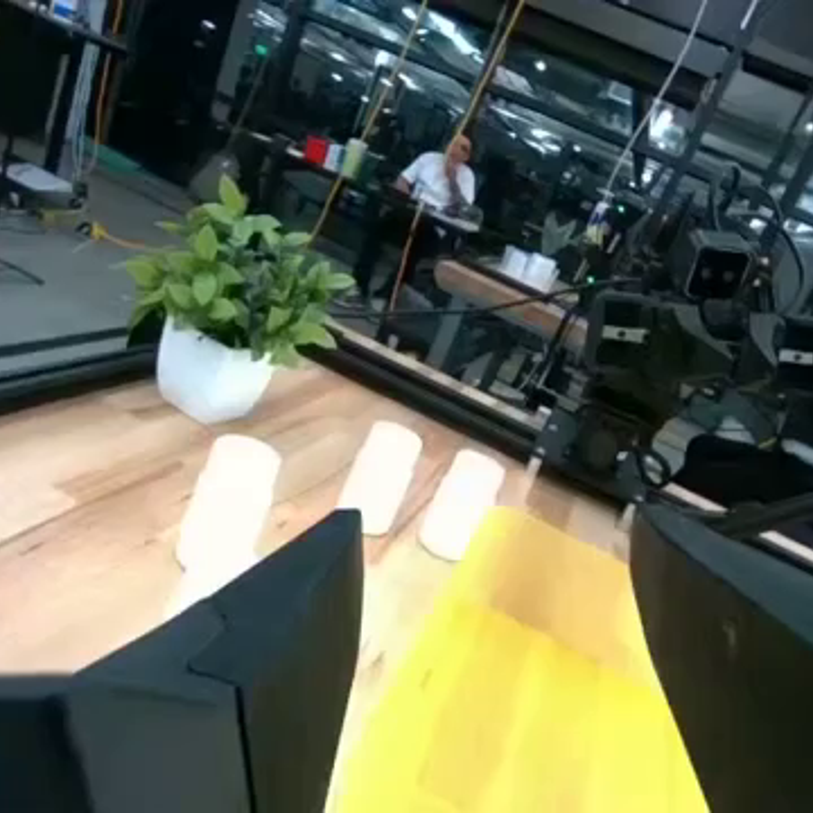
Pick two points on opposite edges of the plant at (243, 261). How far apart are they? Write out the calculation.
Real size: about 9.4 cm
Edge pixels: (221, 341), (256, 215)
Size in pixels = sqrt((256 - 221)^2 + (341 - 215)^2) = 131 px
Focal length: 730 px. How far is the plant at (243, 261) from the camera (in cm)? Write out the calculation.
Depth = focal length * real size / size in pixels = 730 * 9.4 / 131 = 52.4 cm
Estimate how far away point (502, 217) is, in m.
3.592
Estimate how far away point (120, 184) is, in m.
4.346
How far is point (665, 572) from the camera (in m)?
0.092
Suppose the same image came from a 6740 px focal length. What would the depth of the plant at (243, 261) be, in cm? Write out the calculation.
Depth = focal length * real size / size in pixels = 6740 * 9.4 / 131 = 483.6 cm
